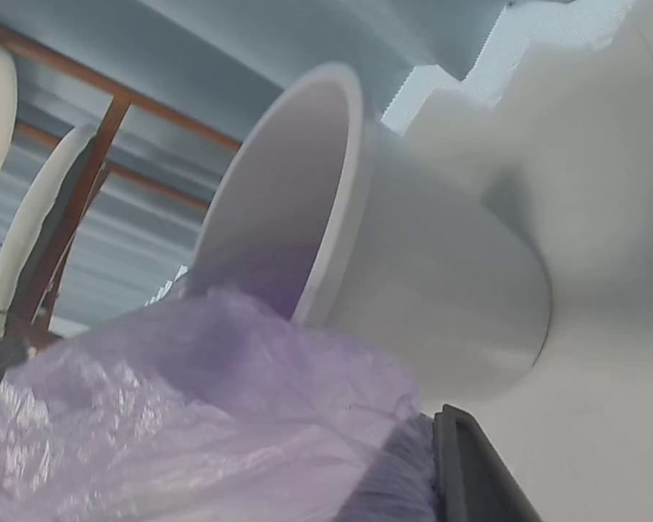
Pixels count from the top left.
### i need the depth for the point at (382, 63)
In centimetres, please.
53 cm

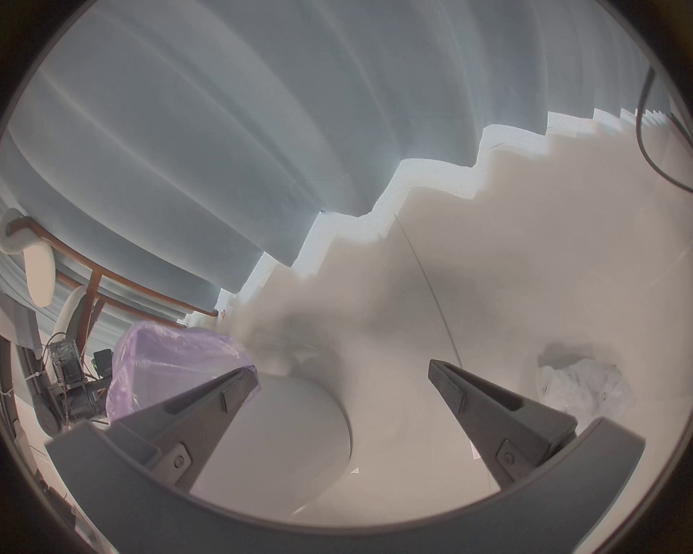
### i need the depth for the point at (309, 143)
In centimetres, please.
22 cm

